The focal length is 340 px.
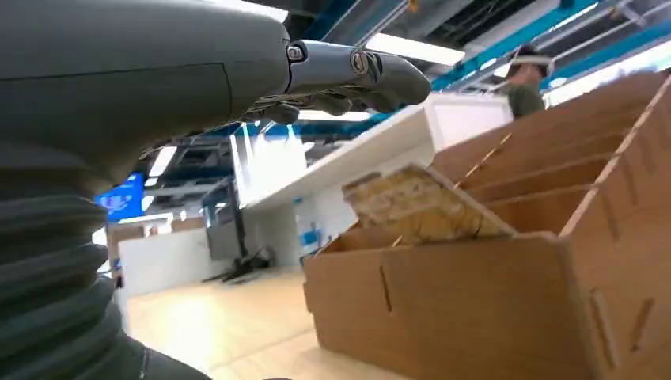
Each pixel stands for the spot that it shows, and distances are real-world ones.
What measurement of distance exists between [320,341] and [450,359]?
0.129 meters

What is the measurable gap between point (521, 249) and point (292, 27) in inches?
154.56

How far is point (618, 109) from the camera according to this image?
0.200m

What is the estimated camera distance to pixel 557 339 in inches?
4.66

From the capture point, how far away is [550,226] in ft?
0.480

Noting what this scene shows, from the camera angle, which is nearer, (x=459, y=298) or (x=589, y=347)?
(x=589, y=347)

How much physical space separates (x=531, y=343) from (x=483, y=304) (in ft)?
0.071

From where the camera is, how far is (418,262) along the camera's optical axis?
0.550ft

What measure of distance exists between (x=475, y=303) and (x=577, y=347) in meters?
0.039

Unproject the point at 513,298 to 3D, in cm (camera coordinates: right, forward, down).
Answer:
(6.7, 13.1, 4.1)

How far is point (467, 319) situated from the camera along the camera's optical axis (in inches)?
5.85

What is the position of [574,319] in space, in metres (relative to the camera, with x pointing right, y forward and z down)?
(0.079, 0.113, 0.043)

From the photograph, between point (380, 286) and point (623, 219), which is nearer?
point (623, 219)

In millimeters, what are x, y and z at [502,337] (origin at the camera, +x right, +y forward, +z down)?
(65, 136, 59)

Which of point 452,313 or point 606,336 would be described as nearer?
point 606,336

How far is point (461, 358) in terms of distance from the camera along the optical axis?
6.01 inches

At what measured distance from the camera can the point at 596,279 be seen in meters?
0.116

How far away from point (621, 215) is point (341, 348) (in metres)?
0.181

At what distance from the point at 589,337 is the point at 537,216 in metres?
0.055

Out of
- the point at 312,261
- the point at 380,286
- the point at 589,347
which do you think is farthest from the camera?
the point at 312,261

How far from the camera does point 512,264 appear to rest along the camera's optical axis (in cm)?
12.9

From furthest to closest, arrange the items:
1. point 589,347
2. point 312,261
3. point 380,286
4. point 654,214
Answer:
point 312,261 → point 380,286 → point 654,214 → point 589,347

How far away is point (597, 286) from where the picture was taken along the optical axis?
0.116 metres
